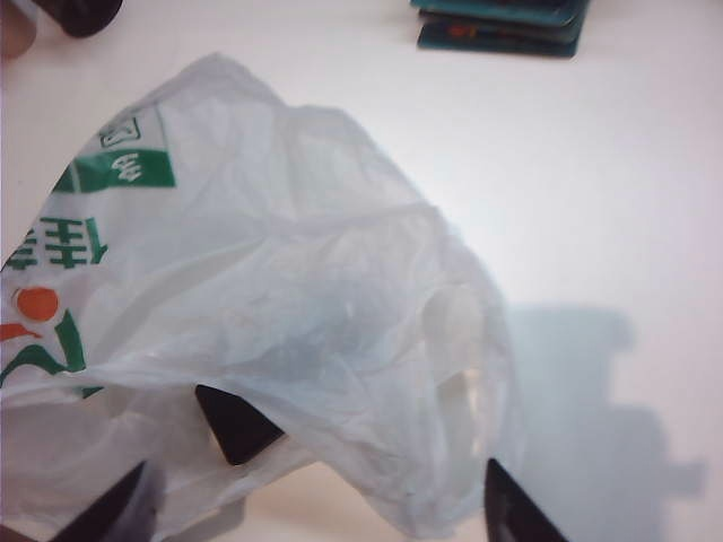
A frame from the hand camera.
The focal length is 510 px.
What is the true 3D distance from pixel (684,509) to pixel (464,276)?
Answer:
approx. 19.2 centimeters
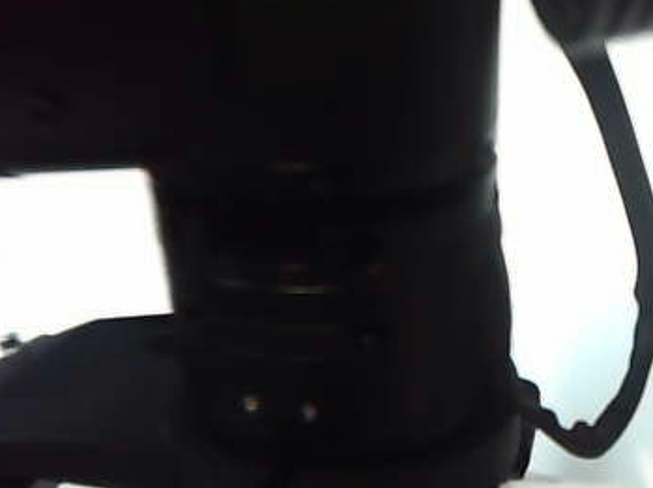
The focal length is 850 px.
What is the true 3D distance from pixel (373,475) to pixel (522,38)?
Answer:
approx. 28.5 centimeters
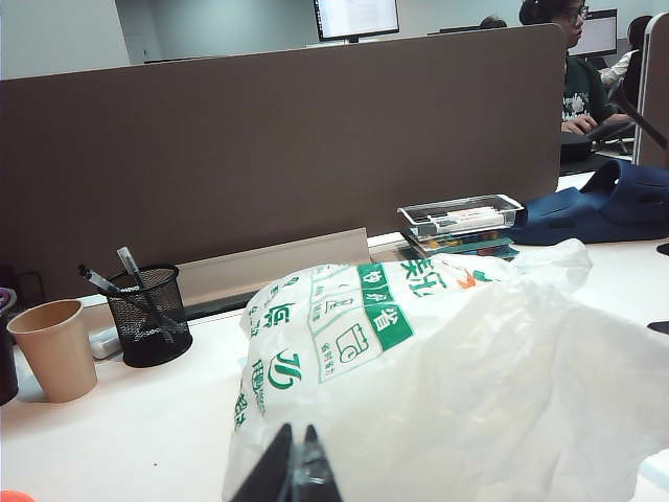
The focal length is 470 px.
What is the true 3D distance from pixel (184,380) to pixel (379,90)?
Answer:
approx. 52.7 centimeters
